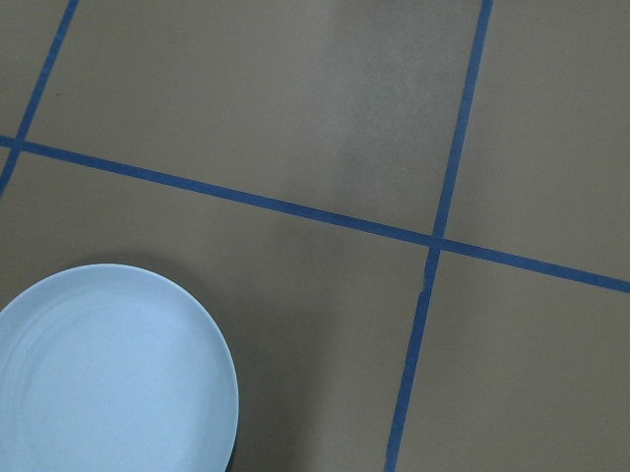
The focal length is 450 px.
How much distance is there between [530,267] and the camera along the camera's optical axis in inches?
15.51

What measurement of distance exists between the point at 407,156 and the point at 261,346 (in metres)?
0.213

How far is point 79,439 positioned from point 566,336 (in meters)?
0.417

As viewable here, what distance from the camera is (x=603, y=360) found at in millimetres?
379

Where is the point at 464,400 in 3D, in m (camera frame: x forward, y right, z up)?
(0.377, 0.122, -0.138)

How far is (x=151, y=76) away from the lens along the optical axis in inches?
17.30

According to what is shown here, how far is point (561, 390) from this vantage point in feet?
1.232

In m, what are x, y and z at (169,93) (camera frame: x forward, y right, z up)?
(0.435, -0.140, 0.135)

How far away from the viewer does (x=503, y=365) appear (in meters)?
0.381

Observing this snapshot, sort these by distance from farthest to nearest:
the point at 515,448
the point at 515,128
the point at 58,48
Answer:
the point at 58,48
the point at 515,128
the point at 515,448

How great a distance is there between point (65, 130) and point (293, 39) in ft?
0.770

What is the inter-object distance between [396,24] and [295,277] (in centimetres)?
26.3

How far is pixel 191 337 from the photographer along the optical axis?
15.19 inches

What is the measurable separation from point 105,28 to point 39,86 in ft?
0.282

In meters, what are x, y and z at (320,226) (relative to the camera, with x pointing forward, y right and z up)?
(0.407, 0.004, 0.007)

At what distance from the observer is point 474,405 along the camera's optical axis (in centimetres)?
37.6

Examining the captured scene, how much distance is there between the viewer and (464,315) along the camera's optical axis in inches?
15.31

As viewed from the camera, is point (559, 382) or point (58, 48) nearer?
point (559, 382)

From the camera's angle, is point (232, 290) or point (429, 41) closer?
point (232, 290)

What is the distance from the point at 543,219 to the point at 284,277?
9.20 inches

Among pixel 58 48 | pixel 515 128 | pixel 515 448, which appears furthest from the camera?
pixel 58 48

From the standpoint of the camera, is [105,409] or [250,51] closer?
[105,409]

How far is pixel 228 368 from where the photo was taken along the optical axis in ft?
1.194
